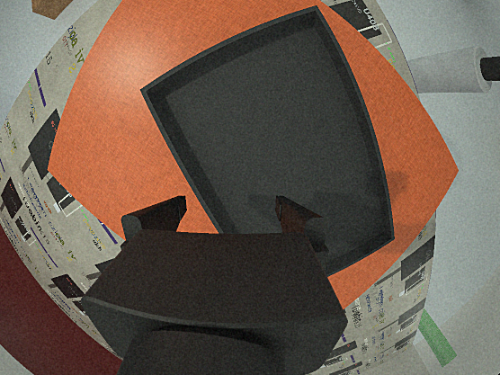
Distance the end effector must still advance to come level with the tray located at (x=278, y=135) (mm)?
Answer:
About 76 mm.
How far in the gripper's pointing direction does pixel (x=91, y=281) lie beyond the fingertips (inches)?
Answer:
Approximately 3.6 in.
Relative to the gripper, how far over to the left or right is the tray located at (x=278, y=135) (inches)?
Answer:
Estimate: 1.8 in right.
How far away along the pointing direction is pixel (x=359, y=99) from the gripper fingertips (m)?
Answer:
0.053 m forward.
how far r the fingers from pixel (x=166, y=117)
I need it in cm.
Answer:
I'd put it at 12.6 cm.
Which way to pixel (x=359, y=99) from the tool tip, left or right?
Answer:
Right.
